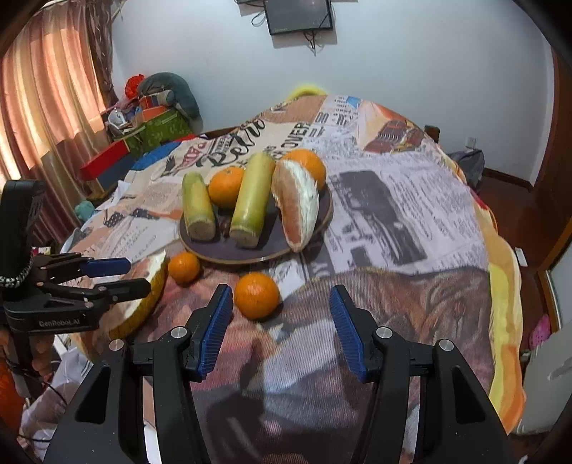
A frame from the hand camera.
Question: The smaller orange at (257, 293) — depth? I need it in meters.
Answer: roughly 0.164 meters

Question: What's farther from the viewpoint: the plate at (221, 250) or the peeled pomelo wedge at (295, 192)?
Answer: the plate

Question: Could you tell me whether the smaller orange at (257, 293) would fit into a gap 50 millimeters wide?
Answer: yes

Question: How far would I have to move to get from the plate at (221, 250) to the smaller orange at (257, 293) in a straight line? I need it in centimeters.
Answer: roughly 8.9 centimeters

